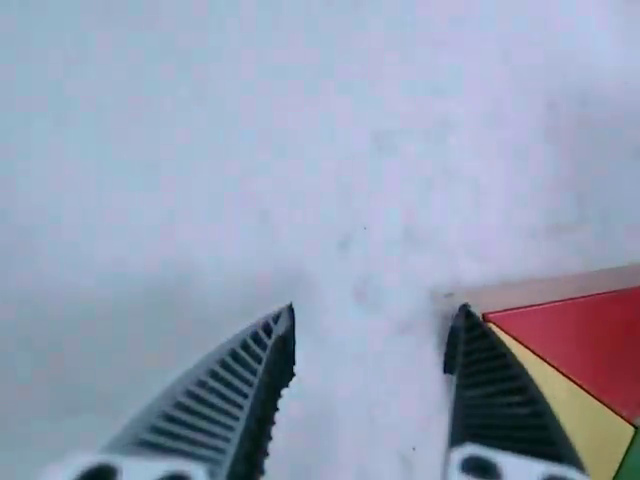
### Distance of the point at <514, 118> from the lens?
roughly 0.187 m

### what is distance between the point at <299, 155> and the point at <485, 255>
roughly 0.081 m

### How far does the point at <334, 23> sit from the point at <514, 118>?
roughly 0.083 m

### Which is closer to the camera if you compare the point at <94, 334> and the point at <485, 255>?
the point at <94, 334>

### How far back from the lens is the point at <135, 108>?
roughly 0.167 m

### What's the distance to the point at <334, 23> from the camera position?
roughly 0.182 m

